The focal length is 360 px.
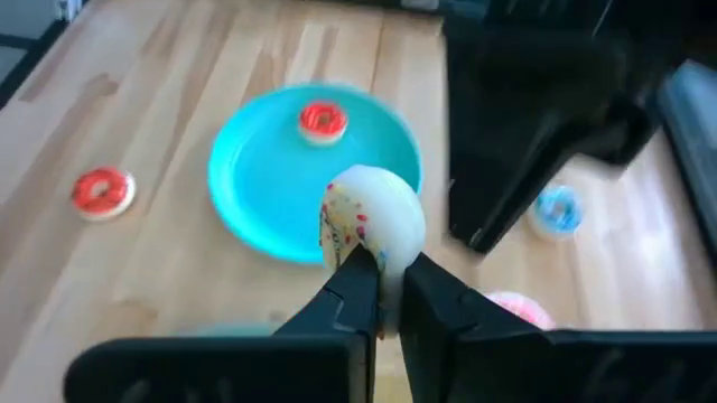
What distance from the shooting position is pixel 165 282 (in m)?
0.305

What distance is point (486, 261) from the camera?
339 mm

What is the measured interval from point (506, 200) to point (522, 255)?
0.831ft

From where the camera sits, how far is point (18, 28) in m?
0.425

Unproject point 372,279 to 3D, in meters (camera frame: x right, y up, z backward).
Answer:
(0.003, -0.017, -0.080)

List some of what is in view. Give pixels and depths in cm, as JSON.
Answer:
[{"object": "white sprinkled donut", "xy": [373, 222], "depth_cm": 9.6}, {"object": "teal plate", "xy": [251, 185], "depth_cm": 35.2}]

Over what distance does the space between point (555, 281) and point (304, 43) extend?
39.0cm

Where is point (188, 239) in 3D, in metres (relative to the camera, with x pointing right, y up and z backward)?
(-0.150, -0.033, -0.324)

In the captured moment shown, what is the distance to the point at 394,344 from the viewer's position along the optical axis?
0.298m

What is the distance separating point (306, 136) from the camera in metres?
0.373

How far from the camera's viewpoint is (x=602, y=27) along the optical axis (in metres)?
0.104

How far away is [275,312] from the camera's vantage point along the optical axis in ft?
0.986

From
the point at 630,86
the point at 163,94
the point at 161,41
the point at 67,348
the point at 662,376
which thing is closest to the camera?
the point at 662,376

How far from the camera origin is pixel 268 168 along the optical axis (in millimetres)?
362

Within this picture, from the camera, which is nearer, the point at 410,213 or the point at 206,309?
the point at 410,213

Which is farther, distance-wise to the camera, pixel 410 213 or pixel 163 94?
pixel 163 94

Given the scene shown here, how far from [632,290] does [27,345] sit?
1.680 feet

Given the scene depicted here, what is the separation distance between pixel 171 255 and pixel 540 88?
1.012ft
